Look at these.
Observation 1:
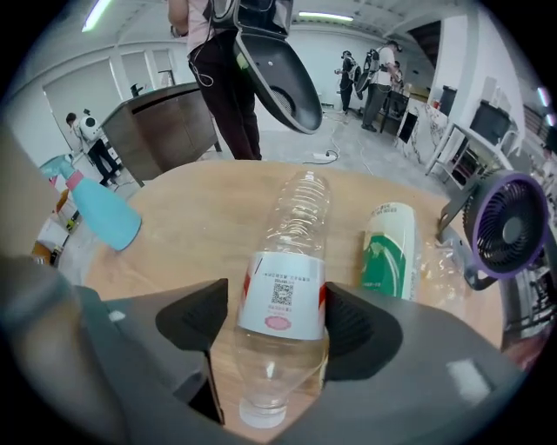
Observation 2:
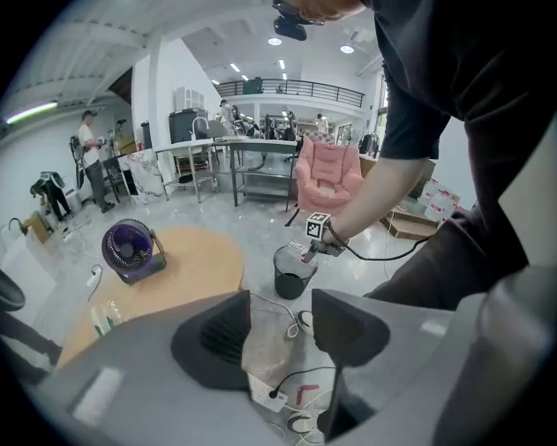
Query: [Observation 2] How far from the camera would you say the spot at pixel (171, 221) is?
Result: 130.6 cm
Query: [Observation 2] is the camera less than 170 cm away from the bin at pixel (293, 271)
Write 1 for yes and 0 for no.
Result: 1
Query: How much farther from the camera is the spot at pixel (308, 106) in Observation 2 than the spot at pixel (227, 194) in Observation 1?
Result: 510.5 cm
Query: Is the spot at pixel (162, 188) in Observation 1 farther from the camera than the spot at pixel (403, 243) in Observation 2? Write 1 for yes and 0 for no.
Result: 0
